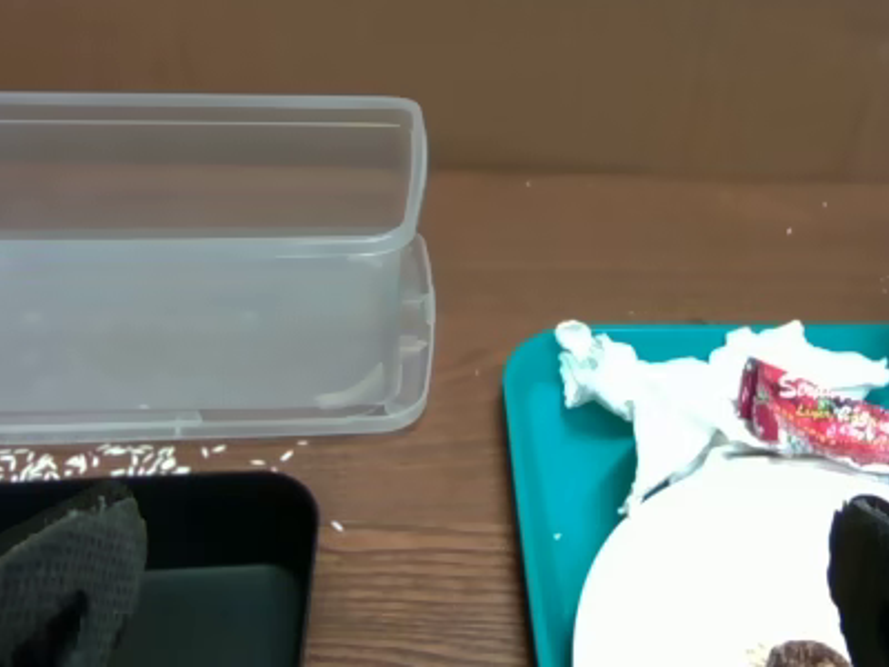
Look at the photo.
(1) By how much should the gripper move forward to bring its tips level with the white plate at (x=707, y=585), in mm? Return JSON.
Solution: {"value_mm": 116}
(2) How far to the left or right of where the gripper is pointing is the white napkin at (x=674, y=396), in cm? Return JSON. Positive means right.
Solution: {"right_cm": 8.6}
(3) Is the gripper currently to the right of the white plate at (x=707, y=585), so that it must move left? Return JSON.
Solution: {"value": false}
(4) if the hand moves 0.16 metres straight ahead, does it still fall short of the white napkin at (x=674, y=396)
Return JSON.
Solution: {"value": true}
